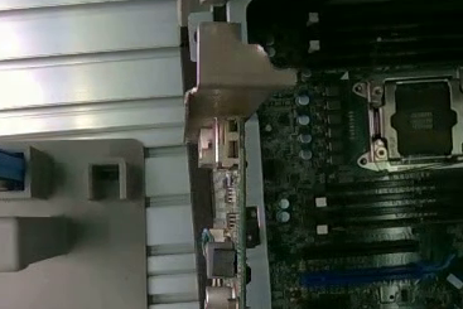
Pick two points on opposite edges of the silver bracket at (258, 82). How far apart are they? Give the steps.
True span ≈ 2.4 cm
Edge pixels: (197, 81), (294, 84)
Span in the image = √((294 - 197)² + (84 - 81)²) = 97 px
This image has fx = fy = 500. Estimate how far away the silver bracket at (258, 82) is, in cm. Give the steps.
Depth = focal length · true span / span in the image = 500 · 2.4 / 97 = 12.4 cm
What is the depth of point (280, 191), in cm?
38.3
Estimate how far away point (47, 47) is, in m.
0.40
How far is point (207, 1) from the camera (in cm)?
24.4
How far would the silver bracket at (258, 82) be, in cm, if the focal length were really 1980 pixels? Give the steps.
Depth = focal length · true span / span in the image = 1980 · 2.4 / 97 = 49.0 cm
